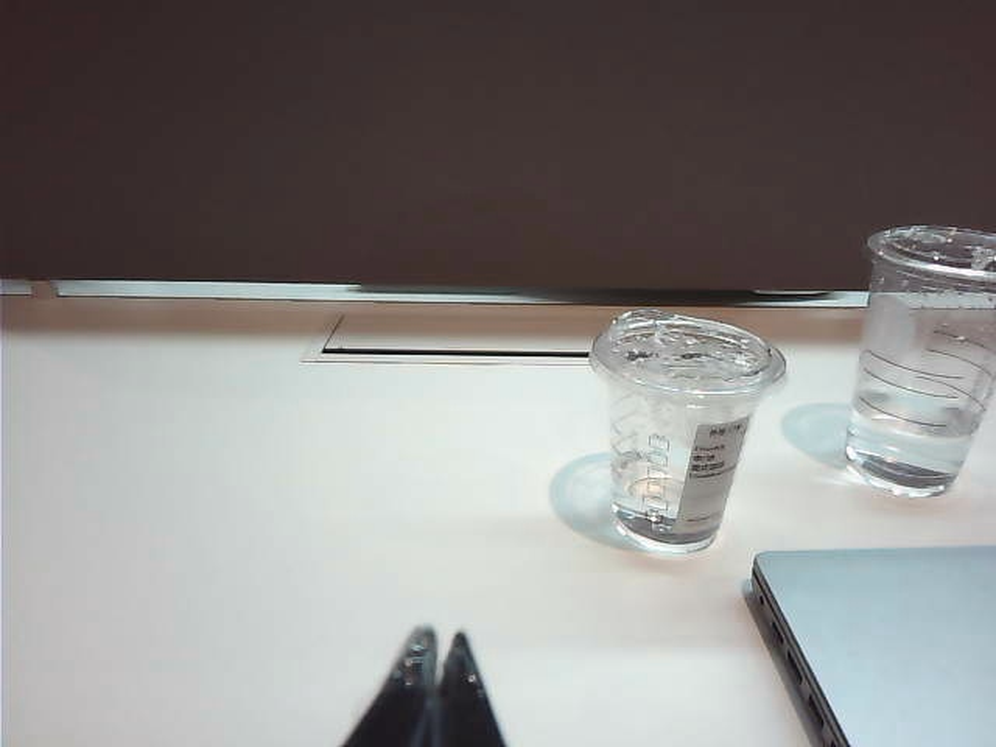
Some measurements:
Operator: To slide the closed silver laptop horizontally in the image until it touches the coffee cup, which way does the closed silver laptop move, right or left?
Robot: left
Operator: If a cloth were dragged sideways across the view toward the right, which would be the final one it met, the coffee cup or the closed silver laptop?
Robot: the closed silver laptop
